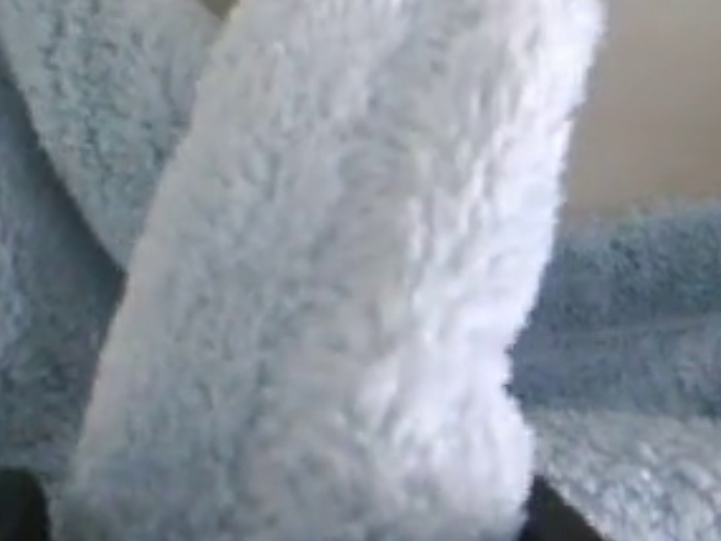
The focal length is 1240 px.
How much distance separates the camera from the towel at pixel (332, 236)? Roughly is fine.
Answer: 10cm
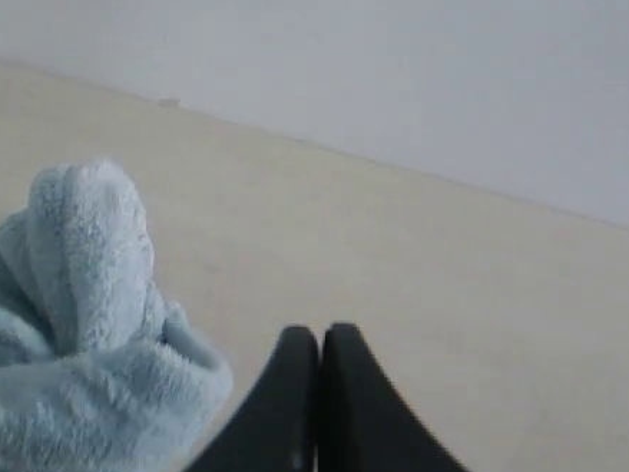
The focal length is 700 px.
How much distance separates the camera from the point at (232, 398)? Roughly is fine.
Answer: 39cm
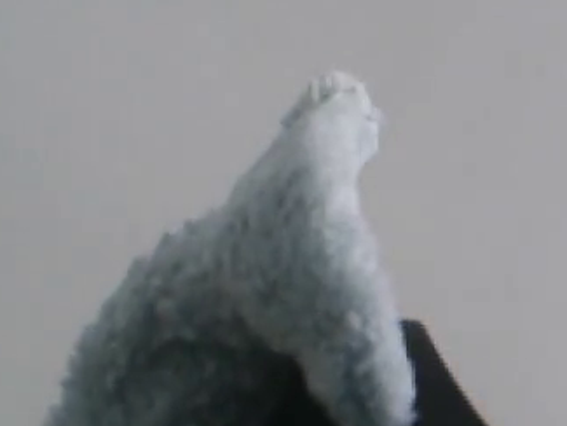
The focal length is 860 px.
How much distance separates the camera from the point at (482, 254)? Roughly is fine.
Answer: 56cm
